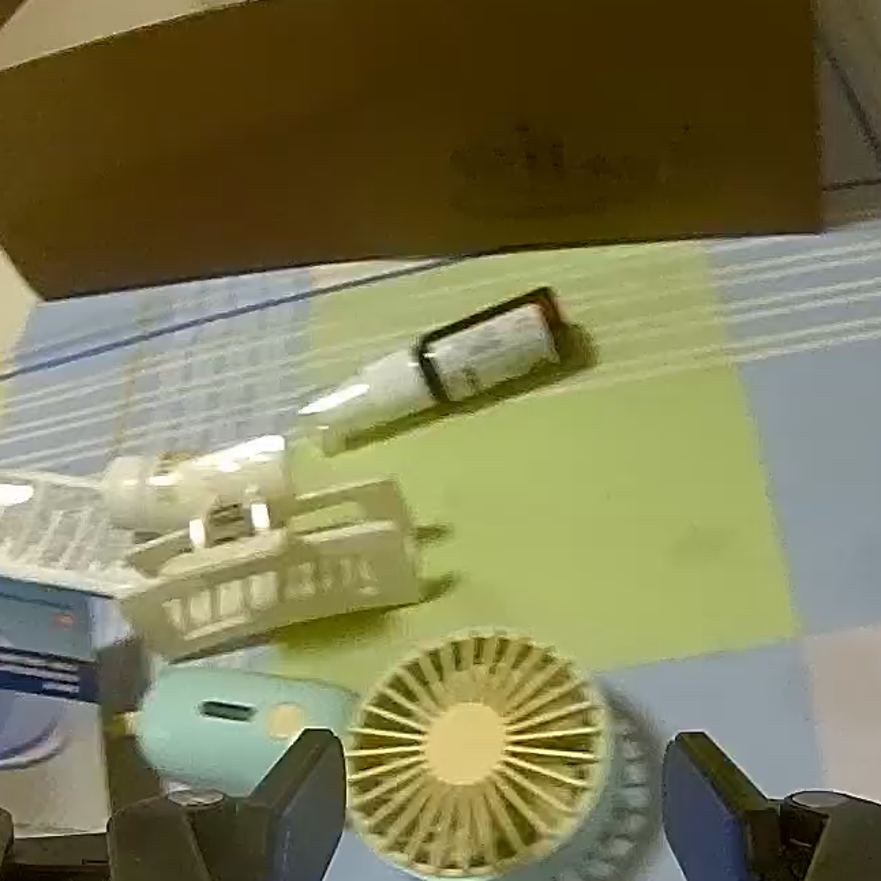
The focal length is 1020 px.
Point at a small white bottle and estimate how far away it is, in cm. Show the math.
Position in the image: (509, 338)
Opposite edges: (301, 416), (565, 322)
Apparent size = sqrt((565 - 301)**2 + (416 - 322)**2) = 280 px
Real size ~ 9.0 cm
Depth = focal length * real size / apparent size = 1020 * 9.0 / 280 = 32.8 cm
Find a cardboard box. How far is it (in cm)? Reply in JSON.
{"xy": [494, 6], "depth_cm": 28.1}
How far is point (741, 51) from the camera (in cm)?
28.1
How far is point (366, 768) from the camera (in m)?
0.23
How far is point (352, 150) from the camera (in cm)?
33.9
